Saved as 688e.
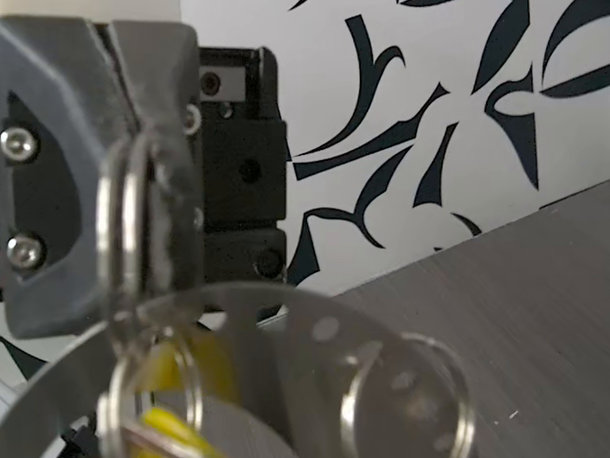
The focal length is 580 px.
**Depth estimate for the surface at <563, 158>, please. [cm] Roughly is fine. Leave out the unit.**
87

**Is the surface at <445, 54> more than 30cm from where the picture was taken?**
yes

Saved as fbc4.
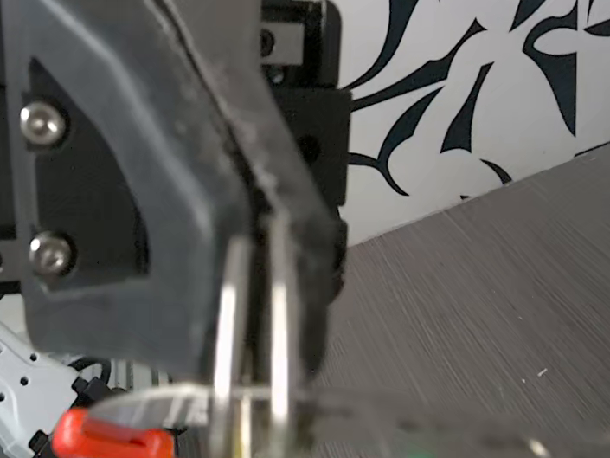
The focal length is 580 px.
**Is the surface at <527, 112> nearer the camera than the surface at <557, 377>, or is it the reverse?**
surface at <557, 377>

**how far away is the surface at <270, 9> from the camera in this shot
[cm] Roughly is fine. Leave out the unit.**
13

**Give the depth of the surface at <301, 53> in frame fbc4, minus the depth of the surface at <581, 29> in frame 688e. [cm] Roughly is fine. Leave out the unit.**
-65

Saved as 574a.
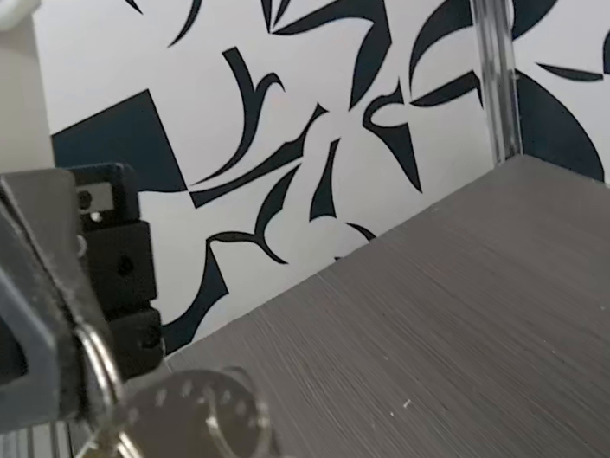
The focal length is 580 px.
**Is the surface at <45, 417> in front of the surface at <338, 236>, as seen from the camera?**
yes

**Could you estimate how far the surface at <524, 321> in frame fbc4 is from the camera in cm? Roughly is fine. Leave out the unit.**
59

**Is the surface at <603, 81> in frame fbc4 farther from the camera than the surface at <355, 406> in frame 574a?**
yes

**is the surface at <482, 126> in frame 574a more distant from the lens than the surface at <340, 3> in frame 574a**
yes

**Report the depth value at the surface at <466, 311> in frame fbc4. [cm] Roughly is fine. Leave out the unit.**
61

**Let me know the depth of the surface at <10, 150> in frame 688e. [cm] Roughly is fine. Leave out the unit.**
11

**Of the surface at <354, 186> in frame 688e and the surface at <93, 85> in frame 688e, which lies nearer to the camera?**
surface at <93, 85> in frame 688e

